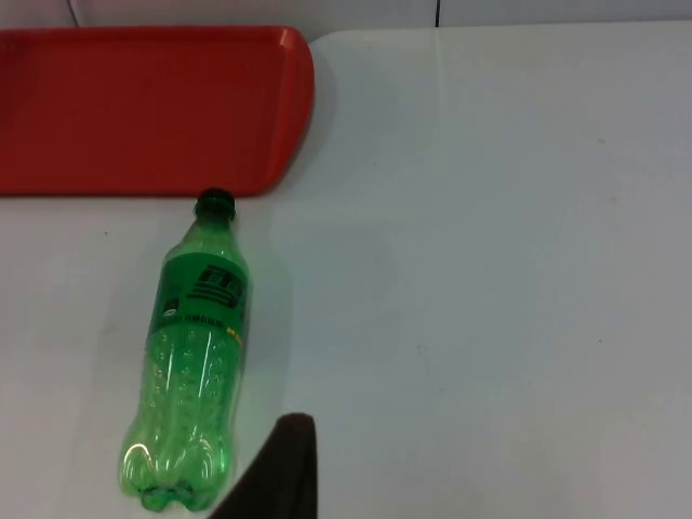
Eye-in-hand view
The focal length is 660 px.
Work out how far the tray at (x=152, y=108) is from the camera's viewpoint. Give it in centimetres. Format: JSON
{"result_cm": 65.0}

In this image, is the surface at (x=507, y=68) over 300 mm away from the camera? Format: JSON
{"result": true}

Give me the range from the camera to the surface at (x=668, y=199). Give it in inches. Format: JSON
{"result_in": 21.8}

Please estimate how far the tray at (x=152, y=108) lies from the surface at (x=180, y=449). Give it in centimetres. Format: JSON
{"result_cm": 39.0}

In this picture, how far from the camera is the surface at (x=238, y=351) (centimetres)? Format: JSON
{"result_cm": 43.4}

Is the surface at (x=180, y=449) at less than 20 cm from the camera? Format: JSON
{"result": false}

